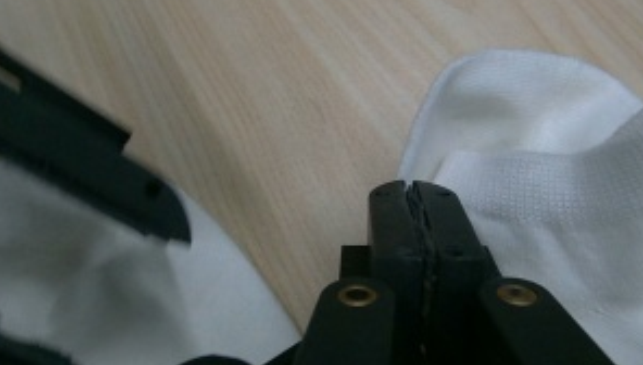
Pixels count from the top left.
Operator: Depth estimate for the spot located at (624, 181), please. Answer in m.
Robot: about 0.078 meters
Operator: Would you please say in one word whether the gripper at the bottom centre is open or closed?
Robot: Closed
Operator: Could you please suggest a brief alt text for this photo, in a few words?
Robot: Black robot grippers over white fabric on a wood-grain surface
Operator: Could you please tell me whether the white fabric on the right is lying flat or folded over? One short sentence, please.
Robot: The white fabric on the right is folded over.
